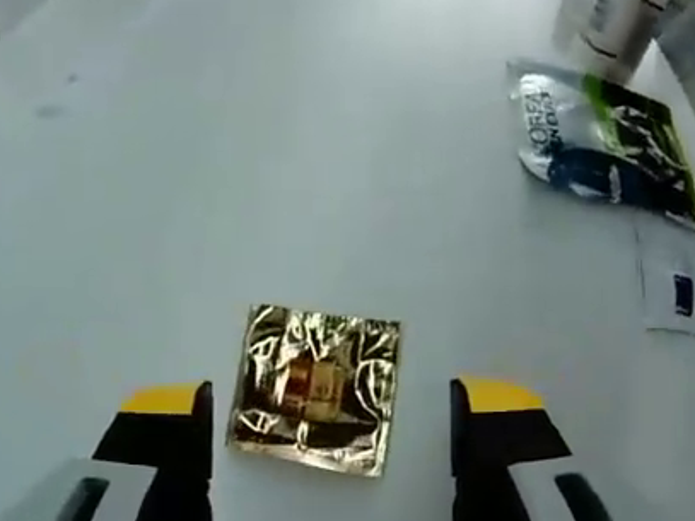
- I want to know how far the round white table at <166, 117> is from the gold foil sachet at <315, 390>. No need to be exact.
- Roughly 19 cm
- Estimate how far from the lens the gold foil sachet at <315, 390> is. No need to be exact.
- Roughly 14 cm
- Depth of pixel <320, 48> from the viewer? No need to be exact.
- Roughly 22 cm
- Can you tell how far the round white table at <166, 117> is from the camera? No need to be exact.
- Roughly 20 cm
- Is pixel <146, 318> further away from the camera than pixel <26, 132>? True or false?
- False
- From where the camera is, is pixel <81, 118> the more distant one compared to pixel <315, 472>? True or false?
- True
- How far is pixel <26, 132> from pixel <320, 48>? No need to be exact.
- Roughly 28 cm
